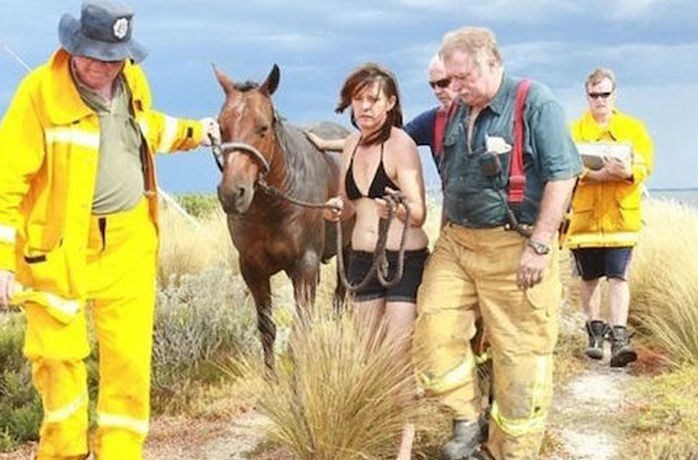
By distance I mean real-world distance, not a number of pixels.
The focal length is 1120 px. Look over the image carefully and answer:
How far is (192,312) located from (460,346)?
356cm

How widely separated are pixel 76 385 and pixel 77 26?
1.69 metres

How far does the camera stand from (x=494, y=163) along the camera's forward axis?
215 inches

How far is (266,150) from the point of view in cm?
670

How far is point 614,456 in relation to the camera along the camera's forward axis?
22.1 ft

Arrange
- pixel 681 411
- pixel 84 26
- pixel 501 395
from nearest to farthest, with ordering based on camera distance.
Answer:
pixel 84 26 < pixel 501 395 < pixel 681 411

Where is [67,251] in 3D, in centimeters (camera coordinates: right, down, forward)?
(-127, 10, 501)

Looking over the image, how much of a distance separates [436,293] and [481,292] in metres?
0.23

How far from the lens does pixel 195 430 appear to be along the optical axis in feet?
24.3

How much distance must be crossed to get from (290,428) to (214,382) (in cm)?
270

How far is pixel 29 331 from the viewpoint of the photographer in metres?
5.22

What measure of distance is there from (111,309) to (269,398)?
1.25 metres

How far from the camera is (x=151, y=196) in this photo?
213 inches

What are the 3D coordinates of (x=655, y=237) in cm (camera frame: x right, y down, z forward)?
(329, 8, 1216)

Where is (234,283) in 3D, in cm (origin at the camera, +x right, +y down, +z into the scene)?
(-103, 48, 1002)

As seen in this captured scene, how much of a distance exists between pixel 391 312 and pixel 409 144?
35.6 inches

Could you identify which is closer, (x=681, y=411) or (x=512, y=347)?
(x=512, y=347)

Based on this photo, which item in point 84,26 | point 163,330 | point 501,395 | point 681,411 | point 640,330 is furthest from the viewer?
point 640,330

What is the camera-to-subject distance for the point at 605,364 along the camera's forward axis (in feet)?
32.4

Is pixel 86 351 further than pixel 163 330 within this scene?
No

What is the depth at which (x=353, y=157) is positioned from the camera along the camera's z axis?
5879 millimetres

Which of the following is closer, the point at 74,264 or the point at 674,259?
the point at 74,264

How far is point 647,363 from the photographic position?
32.1 ft
